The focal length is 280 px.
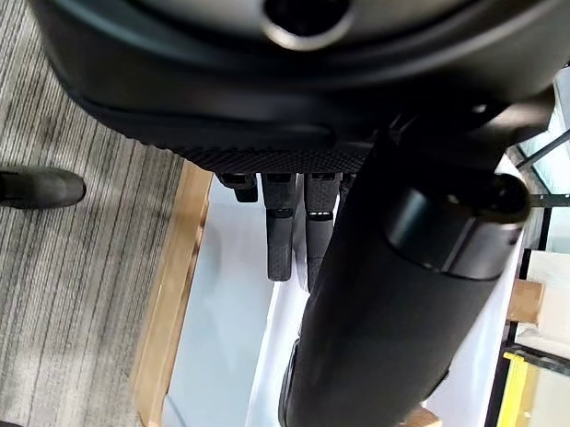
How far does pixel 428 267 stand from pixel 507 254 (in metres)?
0.018

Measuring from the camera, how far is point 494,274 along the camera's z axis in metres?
0.060

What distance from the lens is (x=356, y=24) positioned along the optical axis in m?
0.045

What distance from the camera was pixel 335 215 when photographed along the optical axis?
14.9 cm

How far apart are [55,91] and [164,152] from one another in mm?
179

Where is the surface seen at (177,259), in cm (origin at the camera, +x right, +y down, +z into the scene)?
(-19.2, 8.5, 51.2)

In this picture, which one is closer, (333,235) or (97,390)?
(333,235)

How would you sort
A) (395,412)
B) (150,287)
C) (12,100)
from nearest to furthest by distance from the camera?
(395,412)
(12,100)
(150,287)

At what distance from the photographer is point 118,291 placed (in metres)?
0.550

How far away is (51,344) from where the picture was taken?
0.503m

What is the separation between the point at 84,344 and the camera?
52.8cm

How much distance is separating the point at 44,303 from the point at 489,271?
648 millimetres

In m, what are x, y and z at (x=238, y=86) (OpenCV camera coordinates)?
(-0.009, -0.024, 0.055)

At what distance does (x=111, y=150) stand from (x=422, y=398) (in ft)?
1.954

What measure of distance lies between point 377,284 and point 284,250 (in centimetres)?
10.7

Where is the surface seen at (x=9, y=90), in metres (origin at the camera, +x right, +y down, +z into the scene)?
(-0.419, -0.187, 0.453)

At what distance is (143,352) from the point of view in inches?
22.78

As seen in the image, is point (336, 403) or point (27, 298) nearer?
point (336, 403)

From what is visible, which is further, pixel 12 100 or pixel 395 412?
pixel 12 100

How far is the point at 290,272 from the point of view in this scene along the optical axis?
176 mm

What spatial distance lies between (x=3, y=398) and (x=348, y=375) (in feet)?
2.247

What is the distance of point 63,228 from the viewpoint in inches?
19.79

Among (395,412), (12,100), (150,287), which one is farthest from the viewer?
(150,287)
